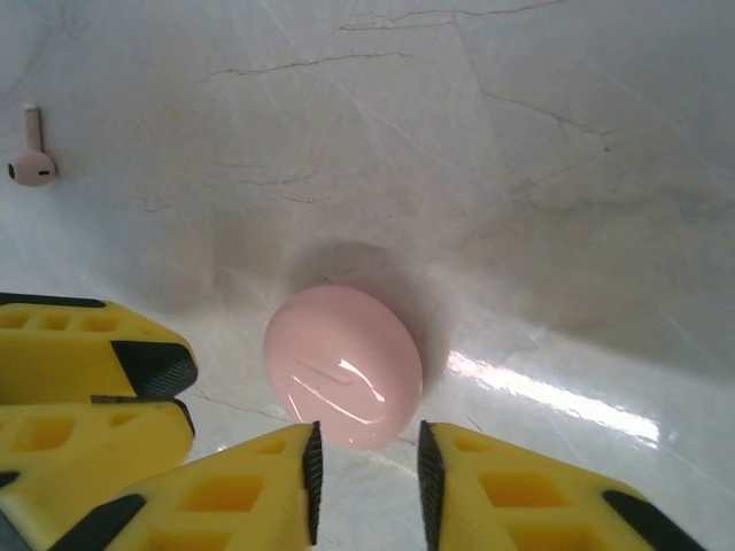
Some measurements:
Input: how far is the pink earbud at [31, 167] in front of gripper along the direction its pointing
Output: 0.117 m
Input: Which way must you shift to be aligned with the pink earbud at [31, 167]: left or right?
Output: left
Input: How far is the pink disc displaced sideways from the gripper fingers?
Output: left: 0.007 m
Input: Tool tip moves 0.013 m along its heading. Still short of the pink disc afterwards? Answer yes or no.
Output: yes
